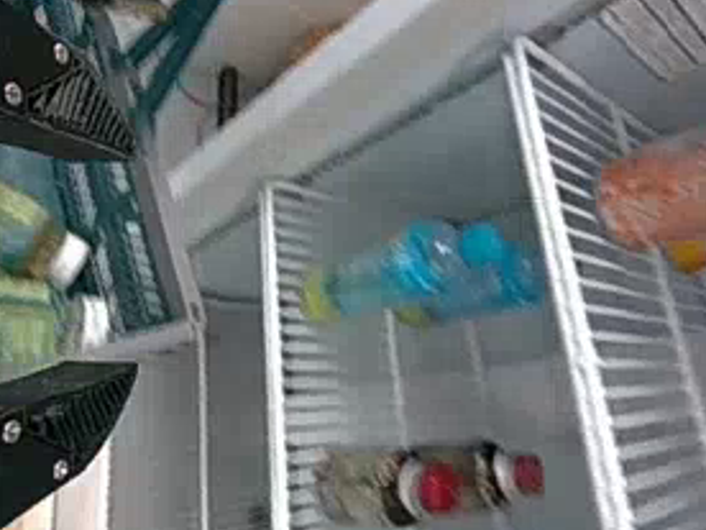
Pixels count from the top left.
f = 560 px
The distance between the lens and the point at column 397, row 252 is 470 mm.
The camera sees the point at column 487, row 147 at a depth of 557 mm.
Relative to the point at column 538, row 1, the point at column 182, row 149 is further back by 1047 mm.
